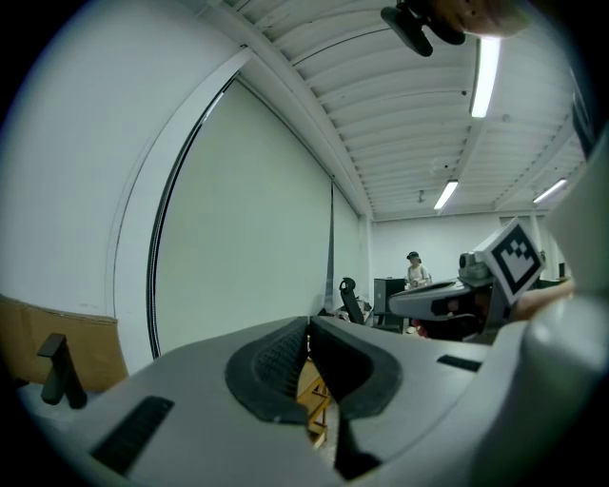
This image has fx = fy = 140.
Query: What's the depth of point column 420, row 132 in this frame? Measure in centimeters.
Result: 133.4
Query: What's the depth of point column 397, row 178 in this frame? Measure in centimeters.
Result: 240.6
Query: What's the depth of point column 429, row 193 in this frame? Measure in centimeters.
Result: 268.3
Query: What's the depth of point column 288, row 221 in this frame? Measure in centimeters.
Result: 116.7
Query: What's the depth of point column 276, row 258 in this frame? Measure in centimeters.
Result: 101.3
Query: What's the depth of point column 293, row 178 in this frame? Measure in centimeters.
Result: 126.4
